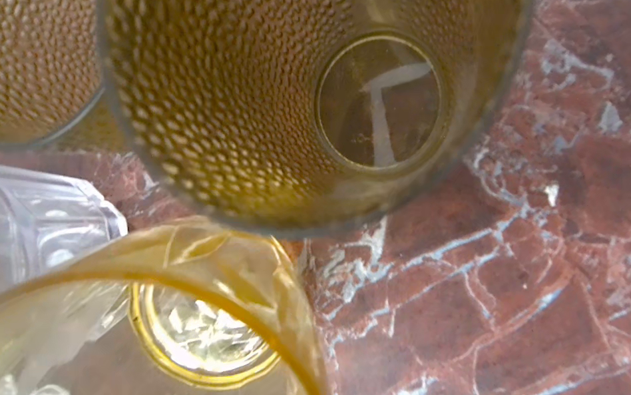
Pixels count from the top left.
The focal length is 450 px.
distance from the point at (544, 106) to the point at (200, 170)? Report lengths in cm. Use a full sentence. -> The Euclidean distance from the point at (544, 106) to the point at (200, 170) measures 12.2 cm.
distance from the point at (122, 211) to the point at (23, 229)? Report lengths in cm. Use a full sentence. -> The Euclidean distance from the point at (122, 211) to the point at (23, 229) measures 5.2 cm.
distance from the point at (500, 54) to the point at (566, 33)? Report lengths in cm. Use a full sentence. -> The Euclidean distance from the point at (500, 54) to the point at (566, 33) measures 10.6 cm.
